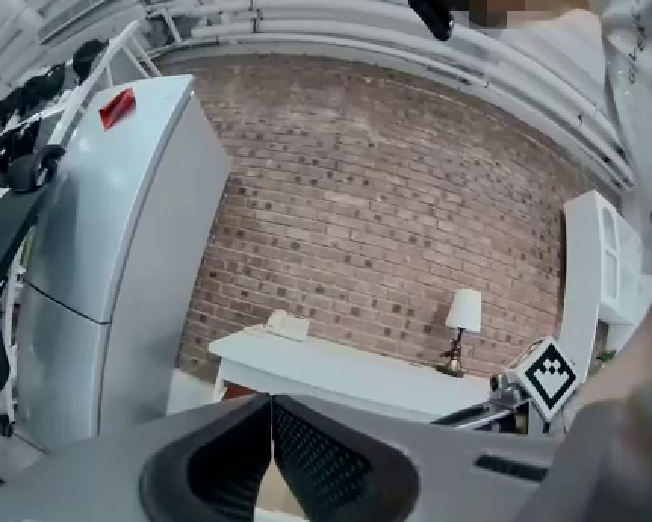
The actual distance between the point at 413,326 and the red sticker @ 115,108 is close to 1514 millimetres.
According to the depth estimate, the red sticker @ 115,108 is 500 millimetres from the camera.
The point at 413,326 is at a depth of 1086 millimetres.
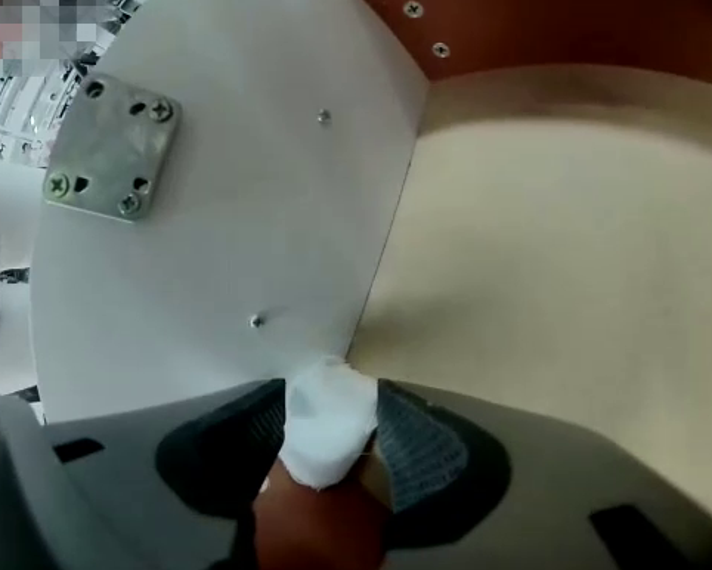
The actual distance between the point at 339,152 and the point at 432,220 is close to 66 millimetres.
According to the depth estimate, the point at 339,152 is 100 millimetres from the camera.
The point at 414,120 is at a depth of 133 millimetres.
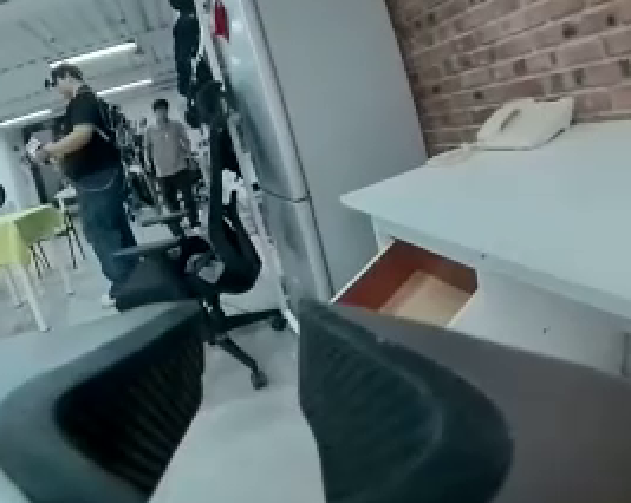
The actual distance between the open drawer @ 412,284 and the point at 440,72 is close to 746 millimetres.
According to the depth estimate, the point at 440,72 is 1102 millimetres from the camera.
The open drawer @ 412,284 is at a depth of 837 millimetres.
